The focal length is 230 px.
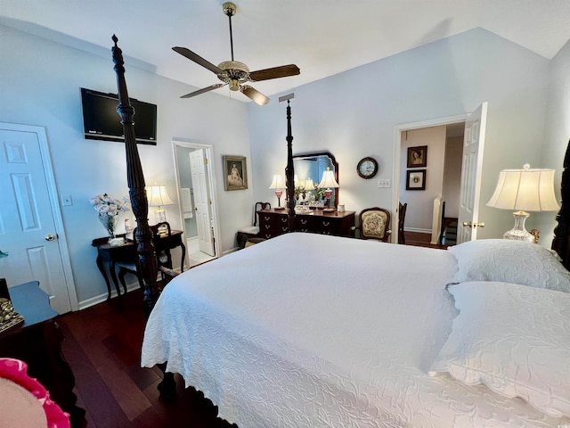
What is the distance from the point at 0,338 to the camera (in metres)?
1.12

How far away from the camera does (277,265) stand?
1597 millimetres

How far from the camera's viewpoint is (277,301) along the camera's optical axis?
1.15m

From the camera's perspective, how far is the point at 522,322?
74cm

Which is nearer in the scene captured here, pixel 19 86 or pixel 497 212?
pixel 19 86

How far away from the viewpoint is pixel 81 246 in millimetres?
2631

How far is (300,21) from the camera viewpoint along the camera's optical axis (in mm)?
2229

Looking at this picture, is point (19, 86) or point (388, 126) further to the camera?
point (388, 126)

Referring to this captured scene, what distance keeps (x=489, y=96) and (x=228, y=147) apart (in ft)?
12.0

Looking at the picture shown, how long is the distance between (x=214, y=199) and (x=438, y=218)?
170 inches

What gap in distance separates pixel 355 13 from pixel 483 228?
2655mm

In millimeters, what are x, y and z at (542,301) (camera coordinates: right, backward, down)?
(925, -834, 315)

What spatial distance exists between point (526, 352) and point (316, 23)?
278 centimetres

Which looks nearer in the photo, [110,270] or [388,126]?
[110,270]

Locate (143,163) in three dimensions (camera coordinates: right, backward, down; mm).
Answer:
(-1859, -3062, -663)

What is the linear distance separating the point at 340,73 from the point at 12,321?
13.4ft

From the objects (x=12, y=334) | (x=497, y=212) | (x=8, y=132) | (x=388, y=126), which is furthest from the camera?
(x=388, y=126)

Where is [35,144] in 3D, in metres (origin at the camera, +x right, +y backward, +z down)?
(-2.45, -2.28, -0.68)

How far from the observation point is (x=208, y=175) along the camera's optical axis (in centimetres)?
398

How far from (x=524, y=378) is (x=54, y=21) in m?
3.72

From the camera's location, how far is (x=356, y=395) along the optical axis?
2.36ft

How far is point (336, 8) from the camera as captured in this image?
2.06m

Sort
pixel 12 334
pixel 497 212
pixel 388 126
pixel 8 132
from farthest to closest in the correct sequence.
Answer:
pixel 388 126 > pixel 497 212 > pixel 8 132 > pixel 12 334
